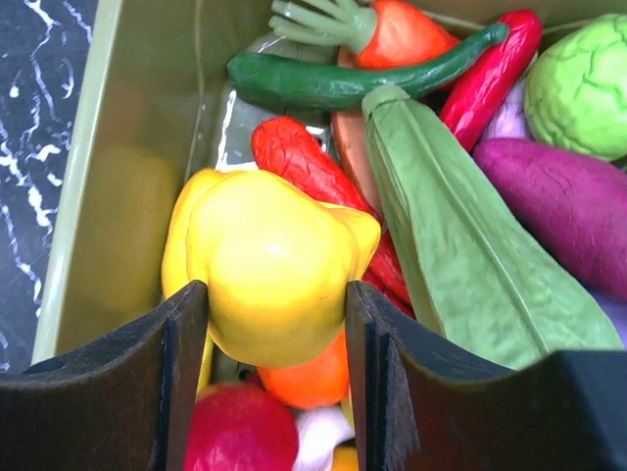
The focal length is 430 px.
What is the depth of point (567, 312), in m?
0.16
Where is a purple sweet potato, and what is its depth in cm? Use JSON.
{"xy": [601, 226], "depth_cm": 17.6}
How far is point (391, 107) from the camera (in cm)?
19.5
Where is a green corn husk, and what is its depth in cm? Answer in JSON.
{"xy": [464, 246], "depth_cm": 17.2}
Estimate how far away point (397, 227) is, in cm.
19.7
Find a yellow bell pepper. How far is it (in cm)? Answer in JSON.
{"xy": [277, 259], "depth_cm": 13.1}
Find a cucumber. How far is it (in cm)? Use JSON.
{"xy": [326, 82], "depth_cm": 23.6}
